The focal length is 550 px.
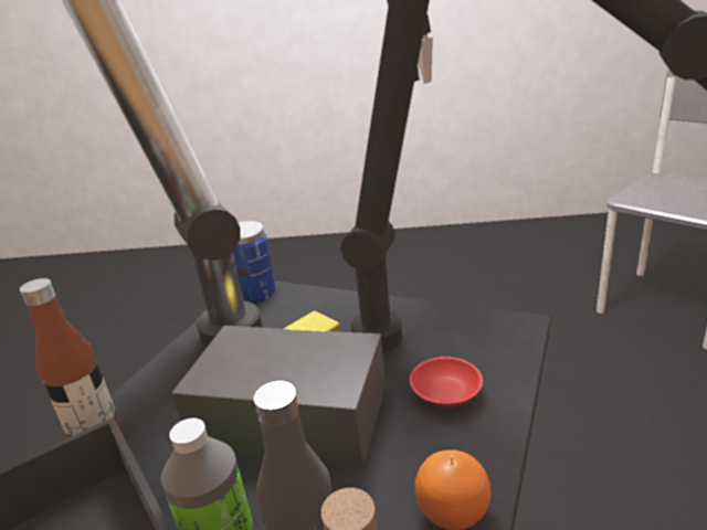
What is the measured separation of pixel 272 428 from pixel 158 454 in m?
0.35

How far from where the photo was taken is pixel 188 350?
2.890 ft

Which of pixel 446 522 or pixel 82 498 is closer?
pixel 446 522

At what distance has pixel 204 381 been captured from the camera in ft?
2.17

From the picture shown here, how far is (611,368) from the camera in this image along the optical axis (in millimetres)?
1860

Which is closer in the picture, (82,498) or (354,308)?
(82,498)

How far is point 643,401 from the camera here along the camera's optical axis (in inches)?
67.23

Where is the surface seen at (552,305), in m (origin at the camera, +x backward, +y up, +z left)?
(-2.236, -0.164, -0.810)

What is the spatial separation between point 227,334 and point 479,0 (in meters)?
2.35

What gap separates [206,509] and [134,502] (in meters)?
0.17

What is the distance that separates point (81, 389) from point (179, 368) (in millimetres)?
200

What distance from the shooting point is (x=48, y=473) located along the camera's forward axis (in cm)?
60.9

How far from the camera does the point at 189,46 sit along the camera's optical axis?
2672 mm

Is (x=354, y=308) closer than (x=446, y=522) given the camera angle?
No

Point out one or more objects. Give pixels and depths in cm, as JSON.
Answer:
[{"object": "jar", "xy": [254, 263], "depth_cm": 95.6}, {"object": "bottle", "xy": [203, 481], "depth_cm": 49.4}, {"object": "box", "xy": [303, 360], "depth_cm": 67.9}]

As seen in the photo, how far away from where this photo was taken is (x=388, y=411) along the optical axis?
0.71 metres

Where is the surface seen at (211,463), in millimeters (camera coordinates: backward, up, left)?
(-501, -179, 128)

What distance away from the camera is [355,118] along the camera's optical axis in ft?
9.21
